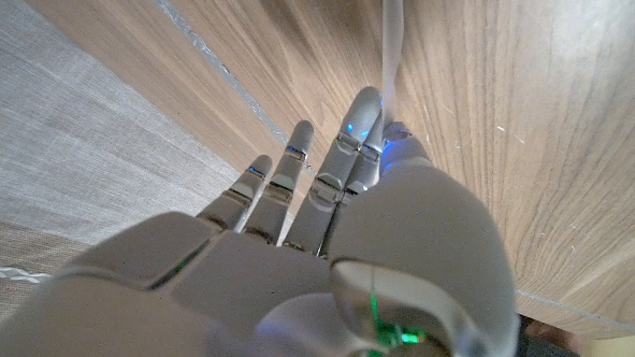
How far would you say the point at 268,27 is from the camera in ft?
0.607

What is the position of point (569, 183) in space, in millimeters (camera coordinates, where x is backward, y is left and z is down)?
(-175, -196, 4)

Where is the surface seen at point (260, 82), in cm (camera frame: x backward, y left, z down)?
(-24.7, 5.6, -8.8)

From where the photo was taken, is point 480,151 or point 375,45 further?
point 480,151

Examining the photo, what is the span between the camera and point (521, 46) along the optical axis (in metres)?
0.121

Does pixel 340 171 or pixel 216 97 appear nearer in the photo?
pixel 340 171

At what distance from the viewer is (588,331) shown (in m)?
0.447

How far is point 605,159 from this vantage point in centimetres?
14.7

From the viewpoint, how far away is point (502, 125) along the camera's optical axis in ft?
0.531

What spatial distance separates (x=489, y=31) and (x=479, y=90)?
3.6 cm

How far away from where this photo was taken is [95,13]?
27.7 cm

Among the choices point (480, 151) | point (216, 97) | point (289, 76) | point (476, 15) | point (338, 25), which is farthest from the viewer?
point (216, 97)

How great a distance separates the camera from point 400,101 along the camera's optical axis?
0.185 metres

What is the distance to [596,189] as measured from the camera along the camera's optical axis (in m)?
0.168

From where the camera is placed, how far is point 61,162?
0.364m

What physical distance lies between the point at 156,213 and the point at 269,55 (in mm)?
385

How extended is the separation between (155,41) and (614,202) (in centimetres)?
43.8

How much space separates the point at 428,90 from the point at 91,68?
477 mm

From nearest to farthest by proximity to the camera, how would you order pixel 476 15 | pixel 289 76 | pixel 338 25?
1. pixel 476 15
2. pixel 338 25
3. pixel 289 76

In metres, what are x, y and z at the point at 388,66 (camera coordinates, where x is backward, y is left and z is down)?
(-0.161, -0.048, -0.069)

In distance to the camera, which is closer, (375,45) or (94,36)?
(375,45)

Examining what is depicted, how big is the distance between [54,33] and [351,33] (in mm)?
436

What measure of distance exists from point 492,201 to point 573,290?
253 millimetres
